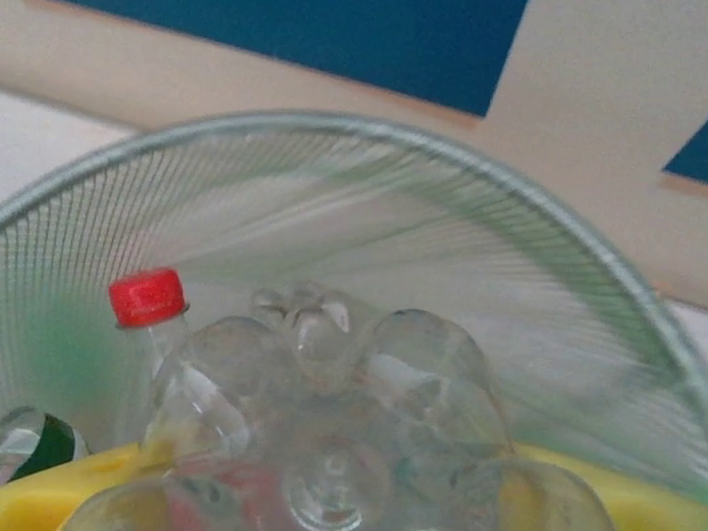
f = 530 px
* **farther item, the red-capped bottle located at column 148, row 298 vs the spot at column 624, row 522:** The red-capped bottle located at column 148, row 298.
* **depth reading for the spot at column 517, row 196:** 18 cm.
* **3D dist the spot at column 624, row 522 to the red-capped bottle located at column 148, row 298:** 18 cm.
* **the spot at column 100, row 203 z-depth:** 19 cm.
